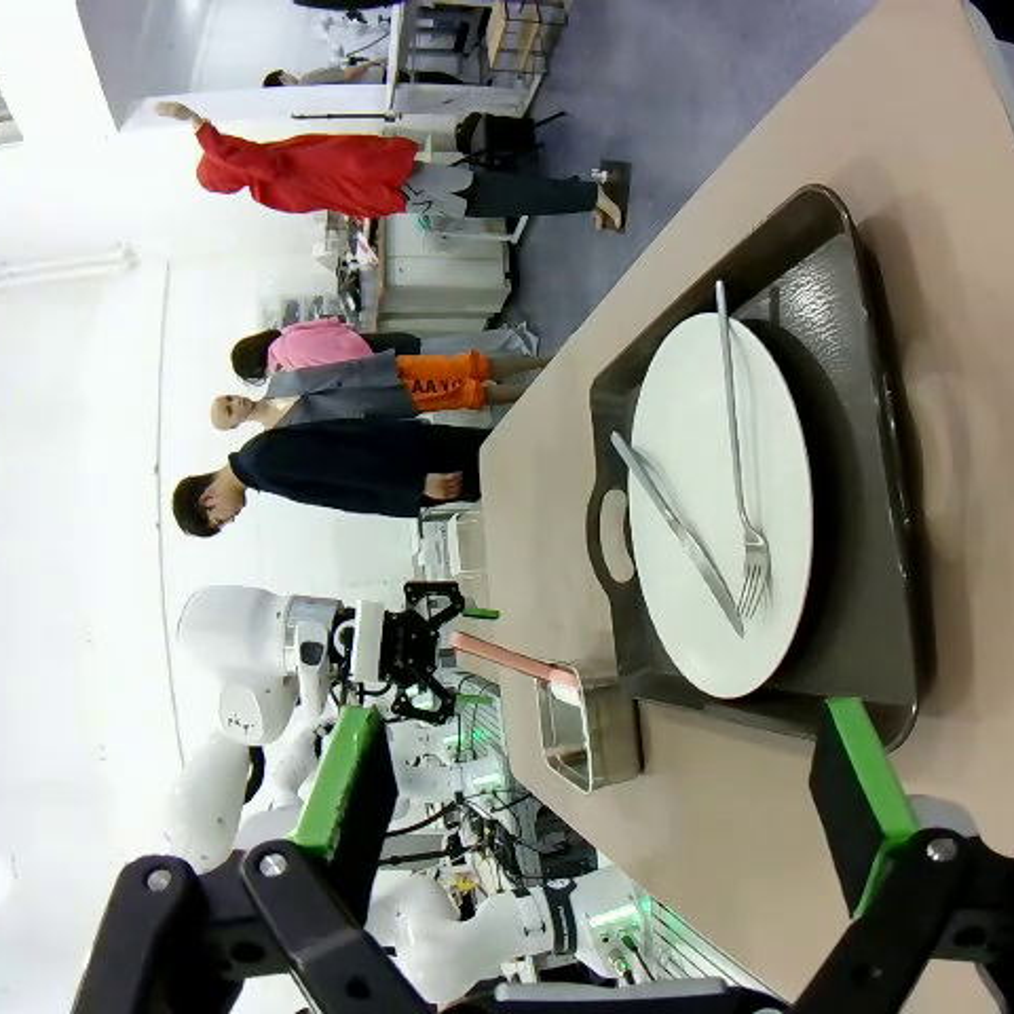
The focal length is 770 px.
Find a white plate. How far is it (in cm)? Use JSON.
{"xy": [683, 402], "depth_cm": 54.4}
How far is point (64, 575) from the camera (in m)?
4.026
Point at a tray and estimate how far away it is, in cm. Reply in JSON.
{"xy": [805, 286], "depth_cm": 42.3}
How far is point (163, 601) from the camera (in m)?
4.331
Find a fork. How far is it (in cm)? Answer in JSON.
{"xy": [757, 550], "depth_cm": 47.1}
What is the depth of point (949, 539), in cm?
33.8
